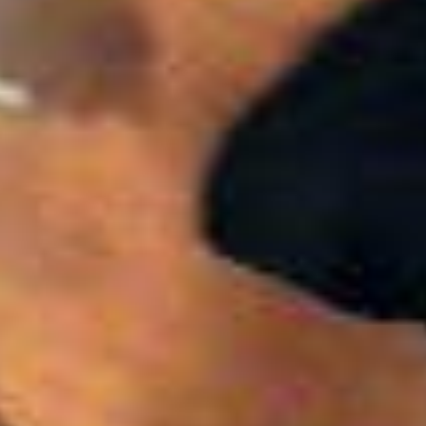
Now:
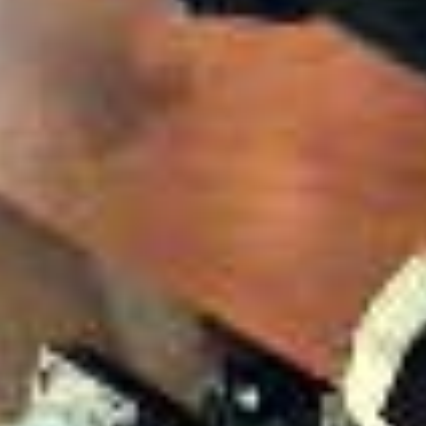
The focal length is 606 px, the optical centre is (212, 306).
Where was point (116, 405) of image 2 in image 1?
out of view
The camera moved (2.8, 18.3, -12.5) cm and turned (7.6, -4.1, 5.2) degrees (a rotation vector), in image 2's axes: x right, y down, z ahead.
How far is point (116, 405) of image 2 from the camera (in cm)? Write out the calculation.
In image 1: out of view, so can't triangulate
Estimated depth ≈ 51.8 cm
